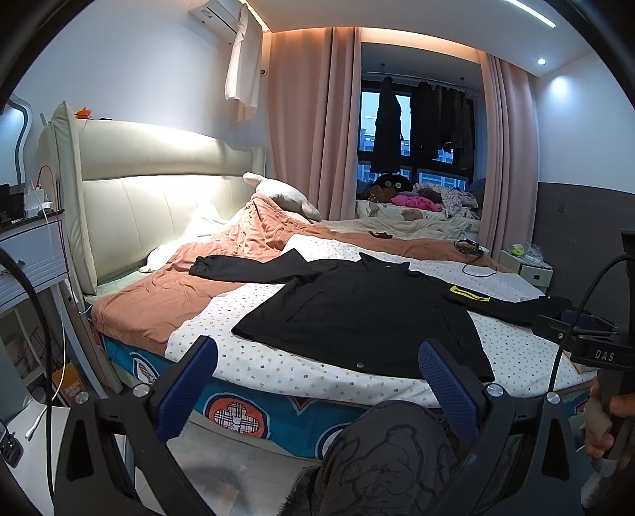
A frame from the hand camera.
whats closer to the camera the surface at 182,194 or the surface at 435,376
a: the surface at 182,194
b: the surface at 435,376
b
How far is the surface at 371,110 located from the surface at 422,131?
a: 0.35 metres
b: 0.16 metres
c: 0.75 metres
c
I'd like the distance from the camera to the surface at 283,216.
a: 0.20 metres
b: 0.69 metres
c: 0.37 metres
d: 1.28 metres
d
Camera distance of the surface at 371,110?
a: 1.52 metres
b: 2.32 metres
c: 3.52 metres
b
